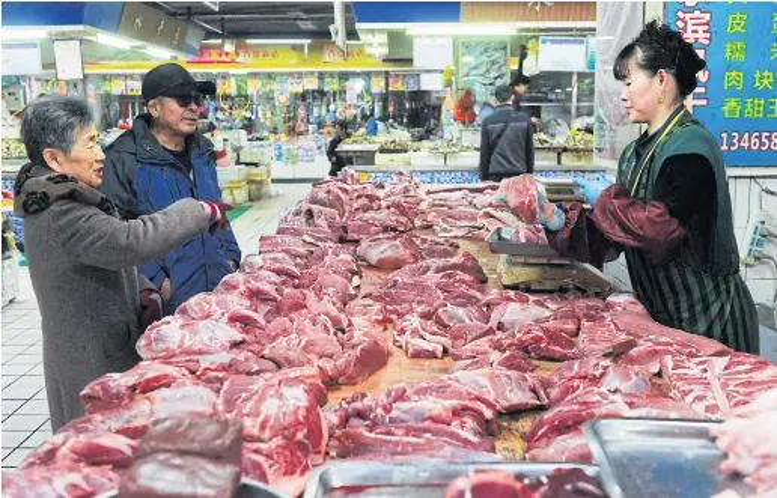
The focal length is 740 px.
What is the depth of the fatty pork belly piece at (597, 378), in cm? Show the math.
Edge pixels: (544, 386), (646, 370)
Actual size ≈ 33.6 cm
Size in pixels = √((646 - 544)² + (386 - 370)²) = 103 px
Depth = focal length × actual size / size in pixels = 740 × 33.6 / 103 = 241.4 cm
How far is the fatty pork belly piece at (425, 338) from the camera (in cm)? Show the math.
Edge pixels: (394, 340), (450, 341)
Actual size ≈ 22.8 cm
Size in pixels = √((450 - 394)² + (341 - 340)²) = 56 px
Depth = focal length × actual size / size in pixels = 740 × 22.8 / 56 = 301.3 cm
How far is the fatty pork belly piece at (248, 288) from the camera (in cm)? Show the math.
Edge pixels: (218, 284), (280, 296)
Actual size ≈ 29.7 cm
Size in pixels = √((280 - 218)² + (296 - 284)²) = 63 px
Depth = focal length × actual size / size in pixels = 740 × 29.7 / 63 = 348.9 cm
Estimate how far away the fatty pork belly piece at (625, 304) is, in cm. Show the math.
Edge pixels: (605, 303), (643, 306)
Actual size ≈ 17.2 cm
Size in pixels = √((643 - 605)² + (306 - 303)²) = 38 px
Depth = focal length × actual size / size in pixels = 740 × 17.2 / 38 = 334.9 cm
